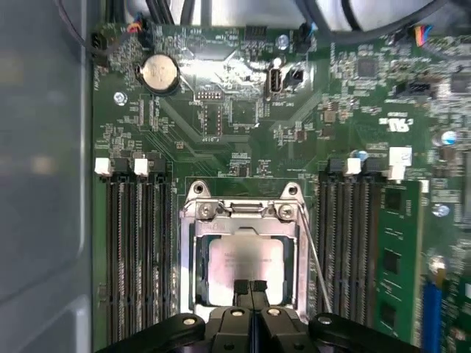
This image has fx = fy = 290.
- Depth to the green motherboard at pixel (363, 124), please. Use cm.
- About 17.5 centimetres
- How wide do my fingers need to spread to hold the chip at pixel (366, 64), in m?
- About 0.011 metres
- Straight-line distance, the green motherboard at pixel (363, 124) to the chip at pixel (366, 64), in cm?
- About 3.6 centimetres
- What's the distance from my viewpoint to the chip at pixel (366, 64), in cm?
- About 17.5 centimetres
